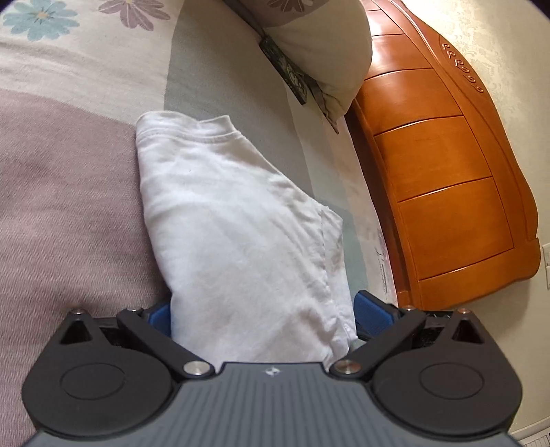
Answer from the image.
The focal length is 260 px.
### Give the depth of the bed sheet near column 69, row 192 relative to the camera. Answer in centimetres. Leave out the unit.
9.3

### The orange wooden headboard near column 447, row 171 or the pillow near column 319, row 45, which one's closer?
pillow

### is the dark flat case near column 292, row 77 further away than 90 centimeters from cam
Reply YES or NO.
NO

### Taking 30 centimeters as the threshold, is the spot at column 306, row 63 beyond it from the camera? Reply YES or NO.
YES

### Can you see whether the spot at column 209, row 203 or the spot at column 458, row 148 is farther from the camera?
spot at column 458, row 148

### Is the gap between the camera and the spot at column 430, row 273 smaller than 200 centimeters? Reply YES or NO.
YES

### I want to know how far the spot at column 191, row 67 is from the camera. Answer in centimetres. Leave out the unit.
20.4

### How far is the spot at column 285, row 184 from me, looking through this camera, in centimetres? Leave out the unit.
22.8

